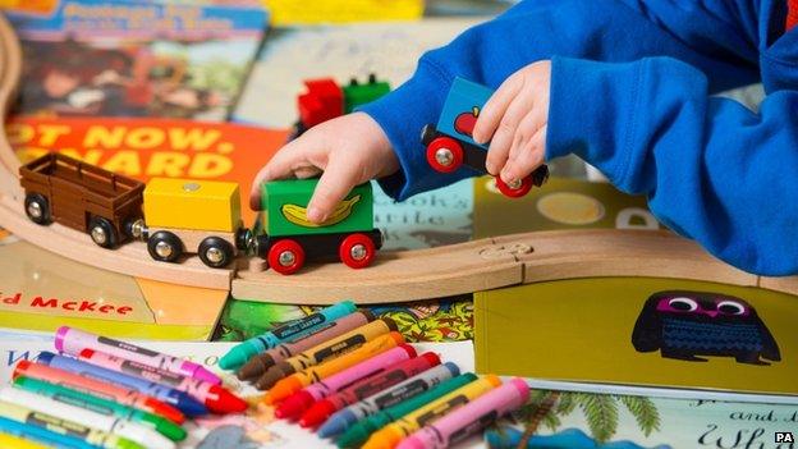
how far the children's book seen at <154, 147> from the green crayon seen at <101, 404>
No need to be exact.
349 millimetres

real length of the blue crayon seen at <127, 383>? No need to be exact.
88 millimetres

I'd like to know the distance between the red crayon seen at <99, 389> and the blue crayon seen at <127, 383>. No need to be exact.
15 millimetres

